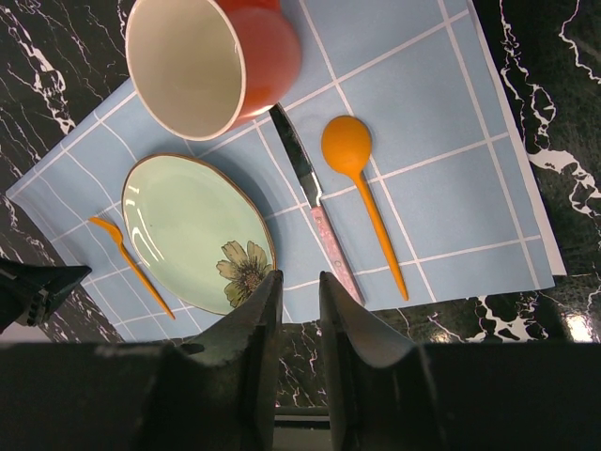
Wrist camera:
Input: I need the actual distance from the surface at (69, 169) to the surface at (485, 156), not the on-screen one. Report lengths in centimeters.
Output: Best guess: 47.4 cm.
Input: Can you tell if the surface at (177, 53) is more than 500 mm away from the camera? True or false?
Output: false
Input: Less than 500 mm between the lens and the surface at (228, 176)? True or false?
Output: true
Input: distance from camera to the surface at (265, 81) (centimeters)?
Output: It's 21.3 cm away.
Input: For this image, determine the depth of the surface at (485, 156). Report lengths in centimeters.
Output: Roughly 25.9 cm.
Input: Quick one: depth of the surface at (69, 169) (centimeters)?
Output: Roughly 46.2 cm.
